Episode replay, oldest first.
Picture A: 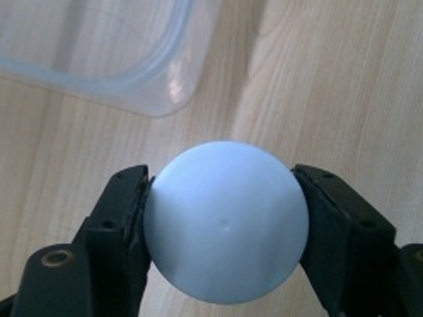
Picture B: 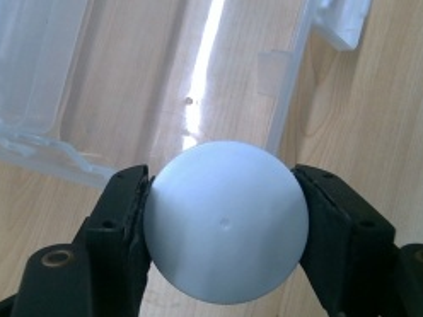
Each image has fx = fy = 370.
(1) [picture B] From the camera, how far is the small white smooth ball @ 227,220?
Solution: 7.9 cm
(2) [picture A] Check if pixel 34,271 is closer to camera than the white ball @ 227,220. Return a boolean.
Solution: true
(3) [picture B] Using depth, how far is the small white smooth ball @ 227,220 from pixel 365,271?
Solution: 2.8 cm
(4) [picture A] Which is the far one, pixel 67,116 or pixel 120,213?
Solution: pixel 67,116
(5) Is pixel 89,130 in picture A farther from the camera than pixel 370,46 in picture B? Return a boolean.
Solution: false
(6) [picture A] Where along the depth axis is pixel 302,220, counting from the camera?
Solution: 8.8 cm
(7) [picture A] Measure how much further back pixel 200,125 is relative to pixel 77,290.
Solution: 18.4 cm
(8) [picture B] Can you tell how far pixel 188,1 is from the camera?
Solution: 31.7 cm
